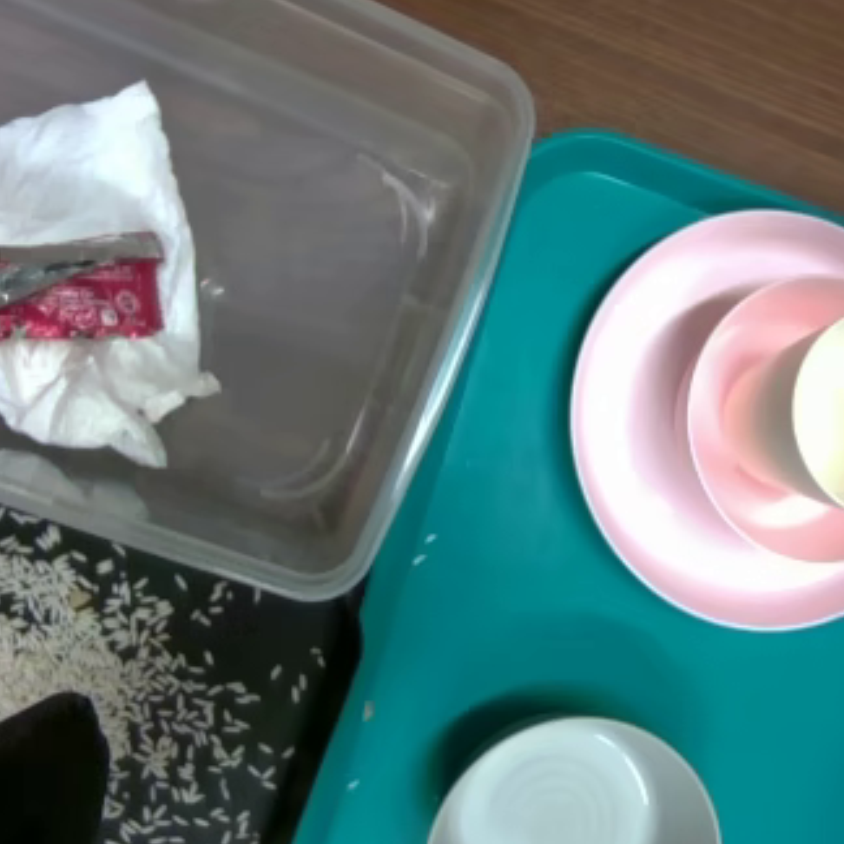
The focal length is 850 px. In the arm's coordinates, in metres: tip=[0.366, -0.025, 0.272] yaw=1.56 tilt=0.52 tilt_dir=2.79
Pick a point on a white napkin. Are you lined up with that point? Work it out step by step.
White napkin: pixel (61, 178)
Going straight down, the gripper lands at: (393, 539)
Offset right in the picture ≈ -0.128 m
Offset up in the picture ≈ 0.140 m
Picture right, in the arm's axes = (cos(yaw), sin(yaw)) = (cos(1.56), sin(1.56)) = (0.011, 1.000)
Picture up, in the arm's axes = (-sin(yaw), cos(yaw)) = (-1.000, 0.011)
Move = offset right × picture right + offset up × picture up = -0.128 × (0.011, 1.000) + 0.140 × (-1.000, 0.011) = (-0.141, -0.126) m
Target = tip + move = (0.366, -0.025) + (-0.141, -0.126) = (0.225, -0.151) m
Distance to move = √((-0.141)² + (-0.126)²) = 0.189 m
Lined up (within 0.02 m)? 0.189 ≥ 0.02, so no
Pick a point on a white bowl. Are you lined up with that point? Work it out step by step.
White bowl: pixel (576, 821)
Going straight down, the gripper lands at: (393, 539)
Offset right in the picture ≈ 0.082 m
Offset up in the picture ≈ -0.126 m
Picture right, in the arm's axes = (cos(yaw), sin(yaw)) = (cos(1.56), sin(1.56)) = (0.011, 1.000)
Picture up, in the arm's axes = (-sin(yaw), cos(yaw)) = (-1.000, 0.011)
Move = offset right × picture right + offset up × picture up = 0.082 × (0.011, 1.000) + (-0.126) × (-1.000, 0.011) = (0.127, 0.081) m
Target = tip + move = (0.366, -0.025) + (0.127, 0.081) = (0.493, 0.056) m
Distance to move = √(0.127² + 0.081²) = 0.151 m
Lined up (within 0.02 m)? 0.151 ≥ 0.02, so no
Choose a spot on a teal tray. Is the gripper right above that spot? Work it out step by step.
Teal tray: pixel (519, 634)
Going straight down, the gripper lands at: (393, 539)
Offset right in the picture ≈ 0.056 m
Offset up in the picture ≈ -0.042 m
Picture right, in the arm's axes = (cos(yaw), sin(yaw)) = (cos(1.56), sin(1.56)) = (0.011, 1.000)
Picture up, in the arm's axes = (-sin(yaw), cos(yaw)) = (-1.000, 0.011)
Move = offset right × picture right + offset up × picture up = 0.056 × (0.011, 1.000) + (-0.042) × (-1.000, 0.011) = (0.043, 0.056) m
Target = tip + move = (0.366, -0.025) + (0.043, 0.056) = (0.409, 0.031) m
Distance to move = √(0.043² + 0.056²) = 0.071 m
Lined up (within 0.02 m)? 0.071 ≥ 0.02, so no
